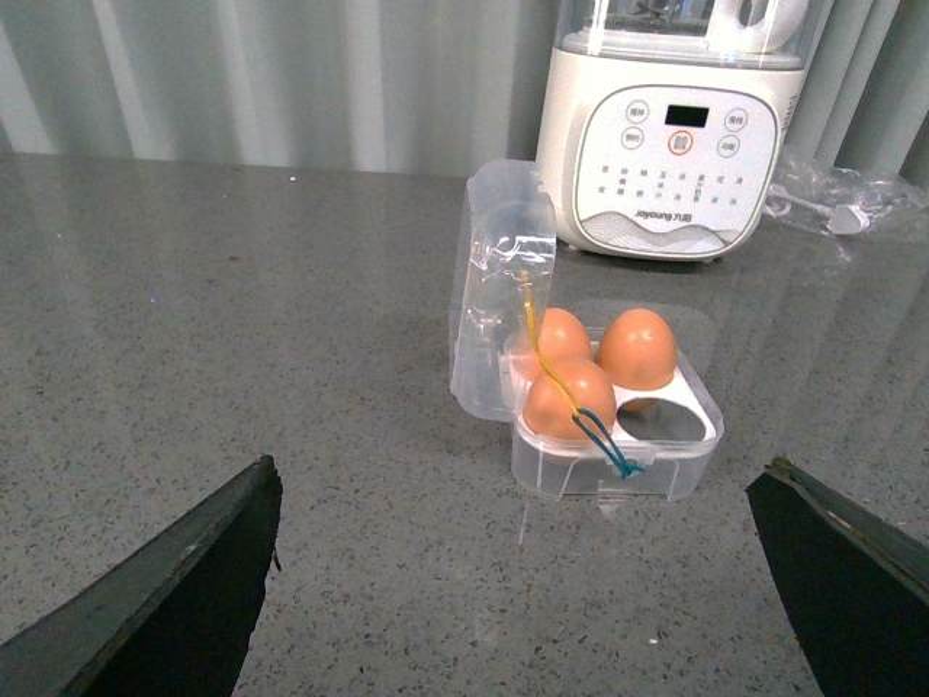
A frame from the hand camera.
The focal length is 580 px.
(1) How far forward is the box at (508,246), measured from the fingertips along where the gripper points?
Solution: 145 millimetres or so.
